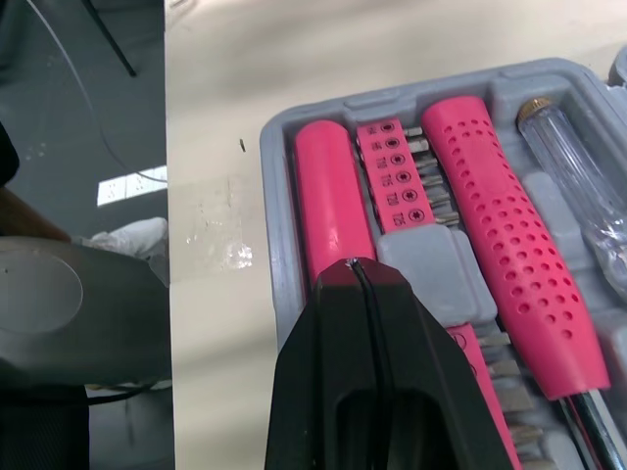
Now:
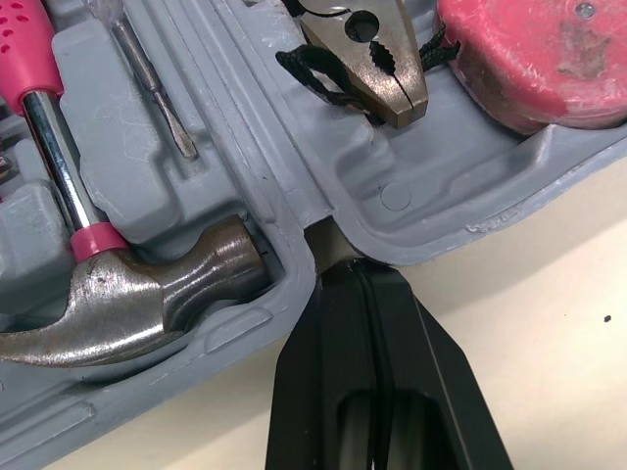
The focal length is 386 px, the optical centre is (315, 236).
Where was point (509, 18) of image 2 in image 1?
out of view
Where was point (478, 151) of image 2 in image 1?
out of view
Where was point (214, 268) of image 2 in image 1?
out of view
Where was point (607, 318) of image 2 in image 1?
out of view
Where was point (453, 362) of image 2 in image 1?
on the gripper
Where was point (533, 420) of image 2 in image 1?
out of view
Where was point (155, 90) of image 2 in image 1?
out of view
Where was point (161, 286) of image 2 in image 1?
out of view
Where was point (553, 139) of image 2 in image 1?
out of view
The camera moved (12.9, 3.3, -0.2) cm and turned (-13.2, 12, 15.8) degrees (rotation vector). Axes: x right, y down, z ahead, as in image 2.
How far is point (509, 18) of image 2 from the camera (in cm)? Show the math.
Match in image 1: out of view, so can't triangulate
Depth by eye ≈ 10.2 cm
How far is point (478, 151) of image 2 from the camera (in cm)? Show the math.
Match in image 1: out of view, so can't triangulate
Depth by eye ≈ 11.1 cm
